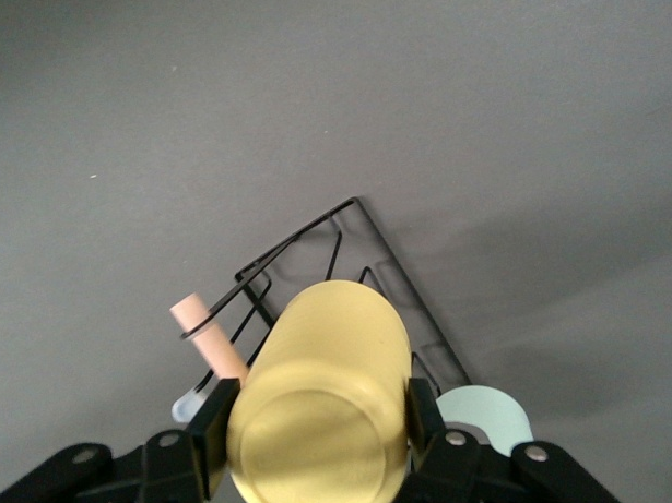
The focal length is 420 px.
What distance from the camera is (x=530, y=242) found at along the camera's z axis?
337 mm

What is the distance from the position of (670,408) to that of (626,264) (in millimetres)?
139

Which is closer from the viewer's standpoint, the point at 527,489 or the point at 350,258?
the point at 527,489

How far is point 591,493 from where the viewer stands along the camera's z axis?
0.09m

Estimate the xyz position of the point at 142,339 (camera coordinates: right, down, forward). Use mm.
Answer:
(-196, 90, 429)

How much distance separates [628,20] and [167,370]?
490 mm

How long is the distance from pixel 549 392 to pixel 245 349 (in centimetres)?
28.1

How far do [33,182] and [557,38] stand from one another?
465 millimetres

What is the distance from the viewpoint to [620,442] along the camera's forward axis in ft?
1.21

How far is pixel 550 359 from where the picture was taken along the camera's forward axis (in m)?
0.36

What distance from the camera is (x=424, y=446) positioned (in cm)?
12.0

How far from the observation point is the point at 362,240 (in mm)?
361

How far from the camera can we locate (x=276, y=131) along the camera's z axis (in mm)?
349

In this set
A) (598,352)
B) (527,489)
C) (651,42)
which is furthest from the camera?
(598,352)

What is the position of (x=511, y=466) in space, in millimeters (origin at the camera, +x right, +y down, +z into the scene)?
(45, 55, 105)

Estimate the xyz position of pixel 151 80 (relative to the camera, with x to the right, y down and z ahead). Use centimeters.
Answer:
(-15.5, -14.4, 35.6)

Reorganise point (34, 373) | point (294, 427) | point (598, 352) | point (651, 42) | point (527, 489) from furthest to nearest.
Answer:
1. point (34, 373)
2. point (598, 352)
3. point (651, 42)
4. point (294, 427)
5. point (527, 489)

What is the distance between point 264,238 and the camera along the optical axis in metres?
0.38

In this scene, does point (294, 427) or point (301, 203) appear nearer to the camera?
point (294, 427)

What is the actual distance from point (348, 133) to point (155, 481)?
11.46 inches

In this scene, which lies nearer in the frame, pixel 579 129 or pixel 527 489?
pixel 527 489

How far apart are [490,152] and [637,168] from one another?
4.24 inches

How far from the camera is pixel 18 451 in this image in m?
0.51
